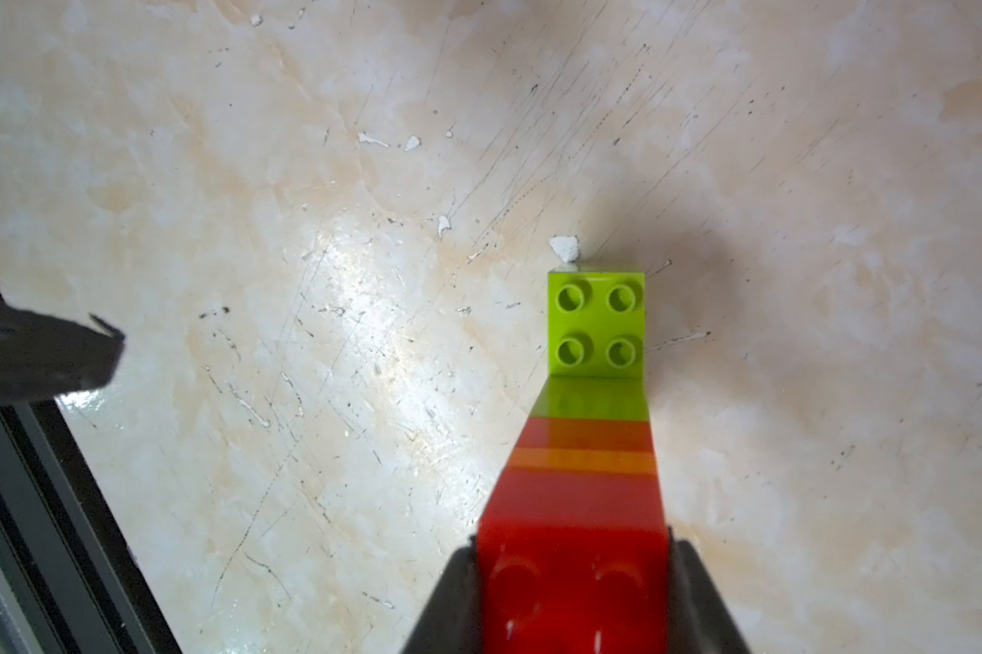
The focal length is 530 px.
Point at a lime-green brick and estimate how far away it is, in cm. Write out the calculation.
Pixel: (597, 307)
Opposite edges: (548, 325), (644, 325)
Apparent size = 644 − 548 = 96 px
True size ≈ 3.1 cm
Distance = focal length × true size ÷ apparent size = 530 × 3.1 ÷ 96 = 17.1 cm
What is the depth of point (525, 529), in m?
0.09
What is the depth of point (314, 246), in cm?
23.9
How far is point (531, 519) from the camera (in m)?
0.09
